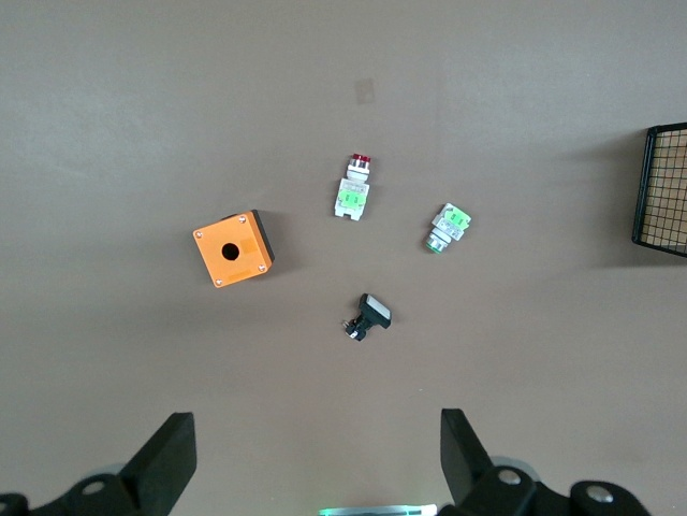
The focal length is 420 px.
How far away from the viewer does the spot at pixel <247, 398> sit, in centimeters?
It's about 63.2 cm away.
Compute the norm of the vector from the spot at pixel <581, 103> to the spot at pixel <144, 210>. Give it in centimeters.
Somewhere around 59.7 cm.
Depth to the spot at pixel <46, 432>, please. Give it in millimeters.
I'd say 641 mm.
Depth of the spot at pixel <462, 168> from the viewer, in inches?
Somewhere near 21.9 in.
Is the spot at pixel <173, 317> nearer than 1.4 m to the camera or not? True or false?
True
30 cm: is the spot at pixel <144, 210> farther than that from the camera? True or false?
True
